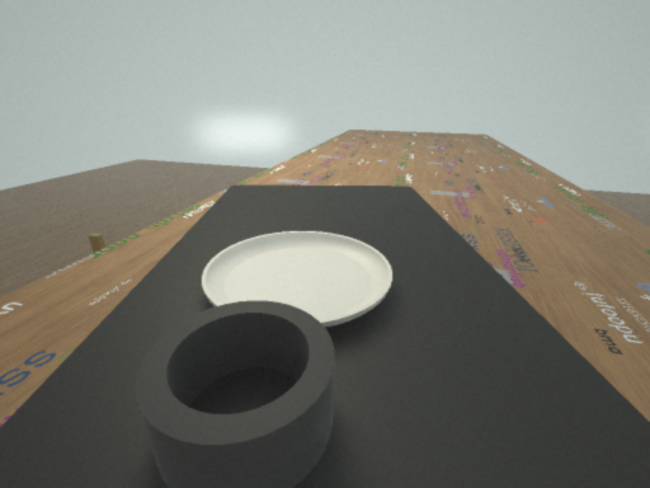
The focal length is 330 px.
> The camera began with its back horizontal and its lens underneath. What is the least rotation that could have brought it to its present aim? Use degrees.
66°
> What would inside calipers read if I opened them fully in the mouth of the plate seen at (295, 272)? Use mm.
184 millimeters
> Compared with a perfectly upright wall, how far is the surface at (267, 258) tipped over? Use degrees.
89°
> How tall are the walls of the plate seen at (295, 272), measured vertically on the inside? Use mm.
14 millimeters
